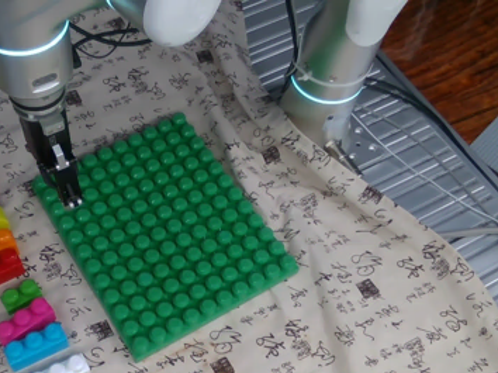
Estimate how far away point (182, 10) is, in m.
0.618
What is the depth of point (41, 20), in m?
0.651
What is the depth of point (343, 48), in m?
0.972
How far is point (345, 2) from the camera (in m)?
0.897
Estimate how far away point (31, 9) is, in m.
0.633
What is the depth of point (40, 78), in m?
0.716
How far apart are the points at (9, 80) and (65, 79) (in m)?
0.066
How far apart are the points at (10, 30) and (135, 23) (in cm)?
12.6
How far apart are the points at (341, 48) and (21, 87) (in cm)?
50.9
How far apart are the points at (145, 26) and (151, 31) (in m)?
0.008
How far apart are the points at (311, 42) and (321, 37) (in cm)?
2.5
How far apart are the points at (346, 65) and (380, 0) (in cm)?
13.1
